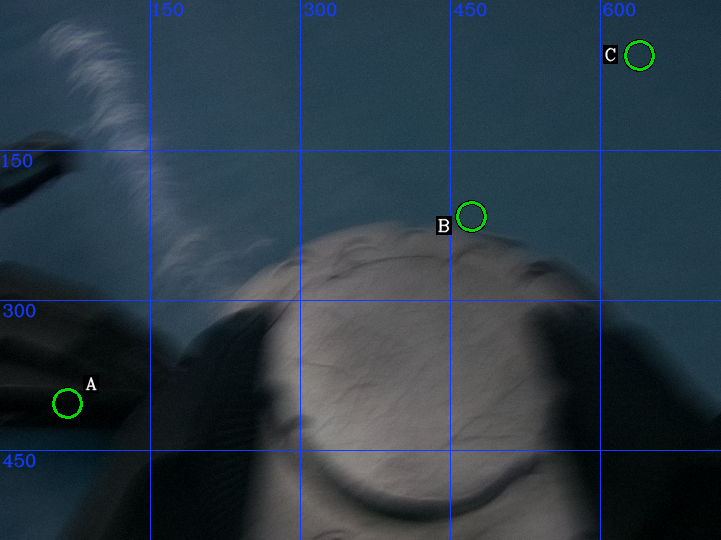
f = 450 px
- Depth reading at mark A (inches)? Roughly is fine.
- ~4 in
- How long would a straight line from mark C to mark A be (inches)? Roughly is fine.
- ~12 in
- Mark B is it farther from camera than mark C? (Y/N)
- N
